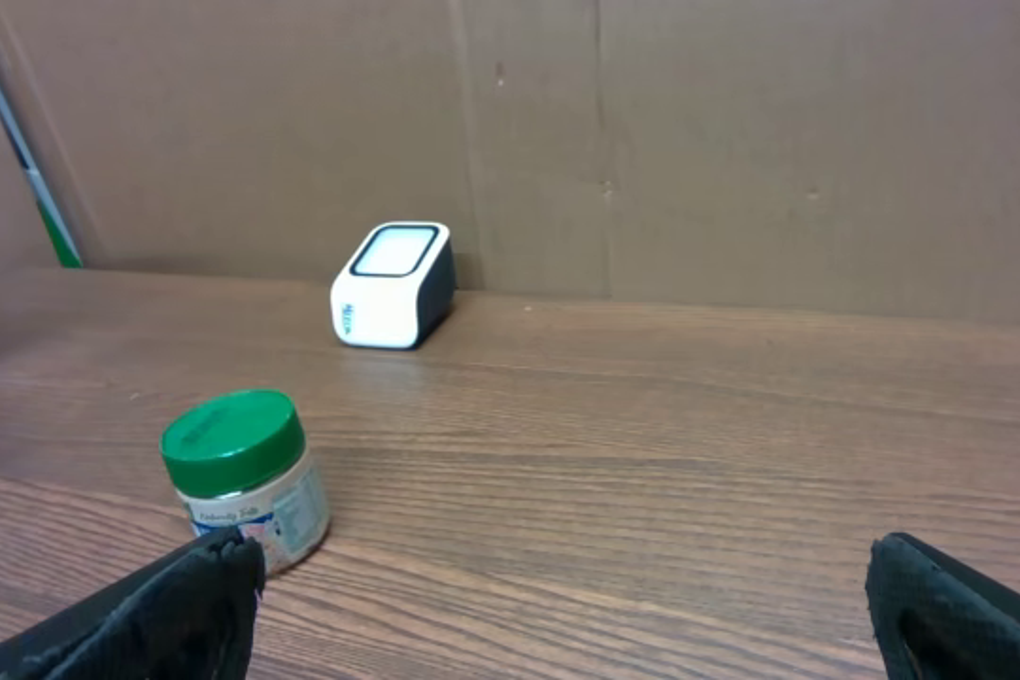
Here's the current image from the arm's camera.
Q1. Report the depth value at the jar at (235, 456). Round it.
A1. Depth: 30 centimetres.

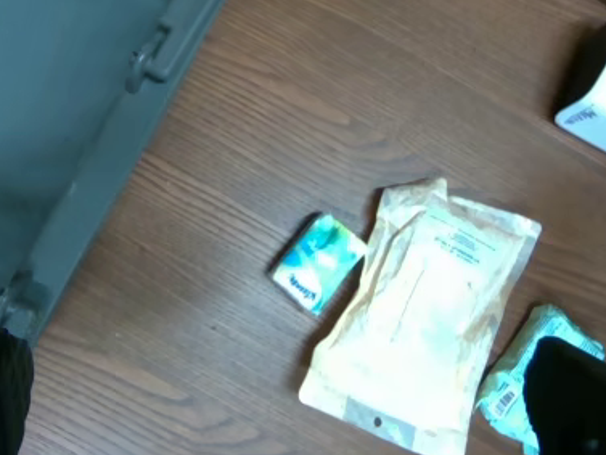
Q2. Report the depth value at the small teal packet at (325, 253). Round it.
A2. Depth: 44 centimetres.

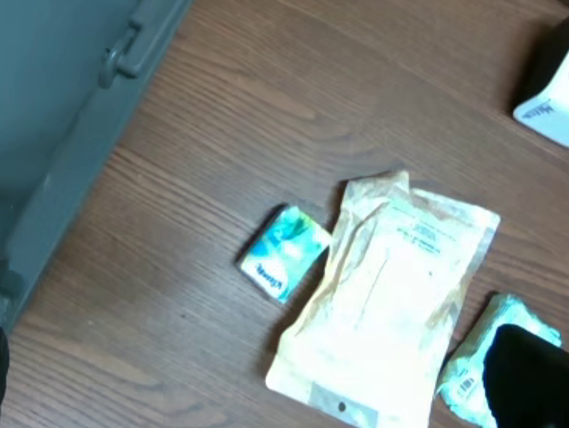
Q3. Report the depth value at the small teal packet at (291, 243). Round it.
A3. Depth: 44 centimetres.

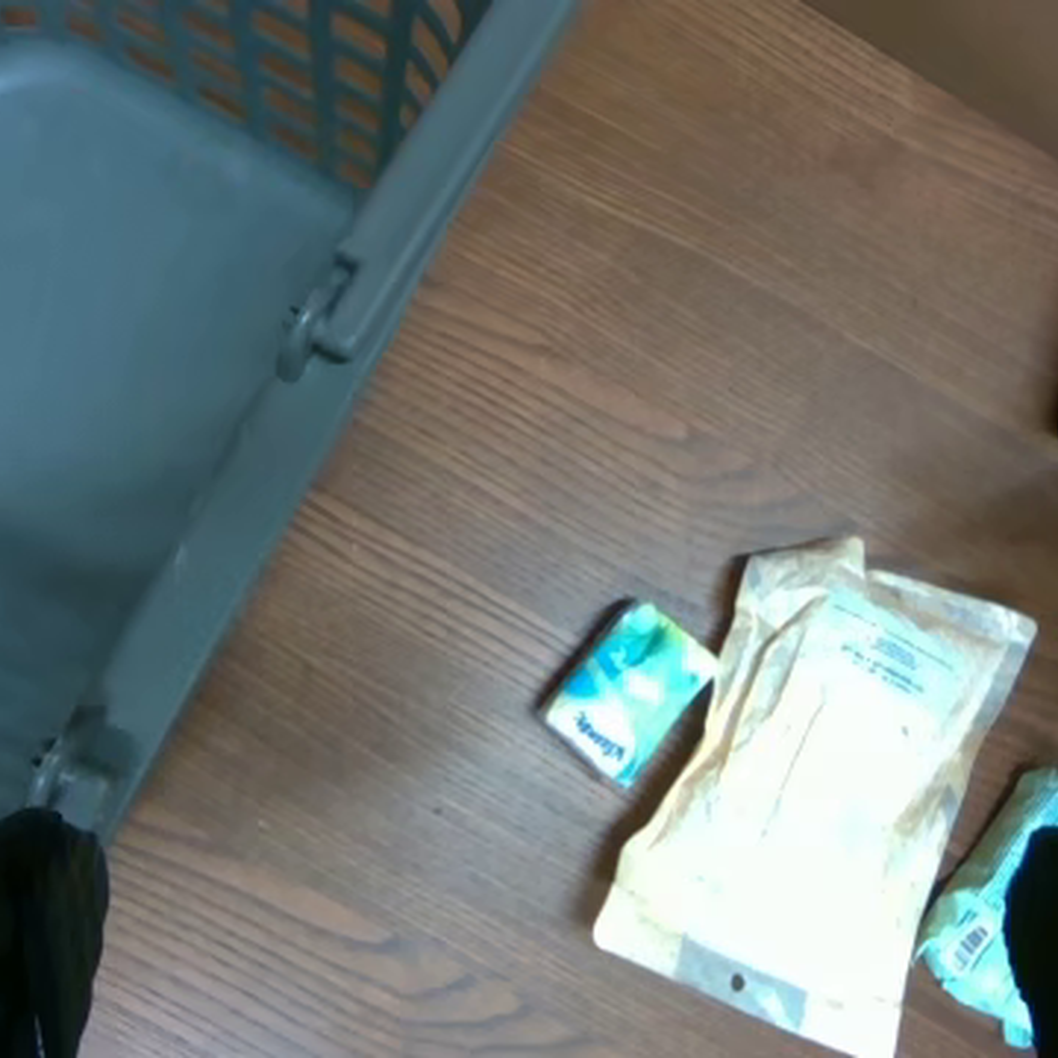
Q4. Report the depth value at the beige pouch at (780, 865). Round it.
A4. Depth: 44 centimetres.

